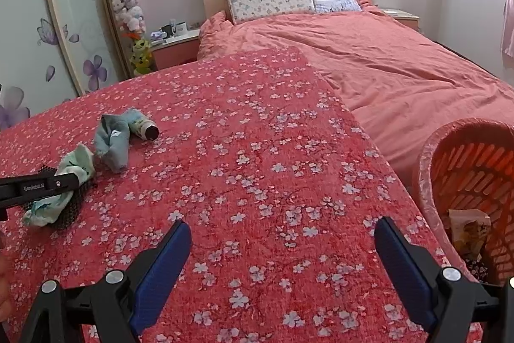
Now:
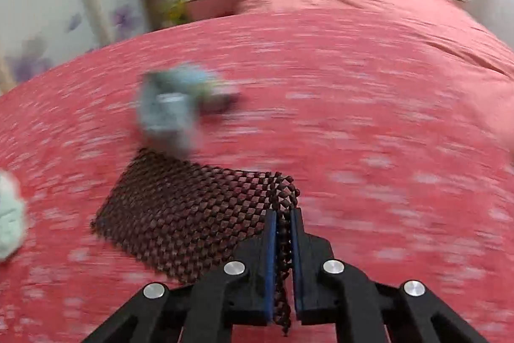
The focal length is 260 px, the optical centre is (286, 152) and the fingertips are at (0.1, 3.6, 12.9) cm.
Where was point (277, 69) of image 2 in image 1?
[192, 107]
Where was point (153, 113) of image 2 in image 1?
[103, 144]
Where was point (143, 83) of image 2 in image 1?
[99, 124]
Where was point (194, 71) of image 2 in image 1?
[134, 113]
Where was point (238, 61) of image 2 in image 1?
[167, 104]
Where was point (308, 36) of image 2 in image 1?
[221, 78]
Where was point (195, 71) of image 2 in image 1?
[134, 113]
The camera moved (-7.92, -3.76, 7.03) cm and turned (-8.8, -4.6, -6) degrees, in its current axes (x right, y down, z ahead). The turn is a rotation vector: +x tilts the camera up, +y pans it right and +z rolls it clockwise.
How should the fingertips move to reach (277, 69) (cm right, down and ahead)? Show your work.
Match in image 1: (192, 107)
Lens distortion: too large to triangulate
Estimated depth ≈ 24.3 cm
Right of the camera ≈ -0.9 cm
Down from the camera ≈ -8.0 cm
Offset = (right, down, depth) - fingertips = (-0.9, -8.0, 24.3) - (0.1, 3.6, 12.9) = (-1.0, -11.6, 11.4) cm
Between the fingers? no
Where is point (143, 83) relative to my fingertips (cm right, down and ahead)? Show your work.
Match in image 1: (99, 124)
Lens distortion: too large to triangulate
Estimated depth ≈ 20.0 cm
Right of the camera ≈ -12.7 cm
Down from the camera ≈ -6.2 cm
Offset = (right, down, depth) - fingertips = (-12.7, -6.2, 20.0) - (0.1, 3.6, 12.9) = (-12.8, -9.8, 7.1) cm
Between the fingers? no
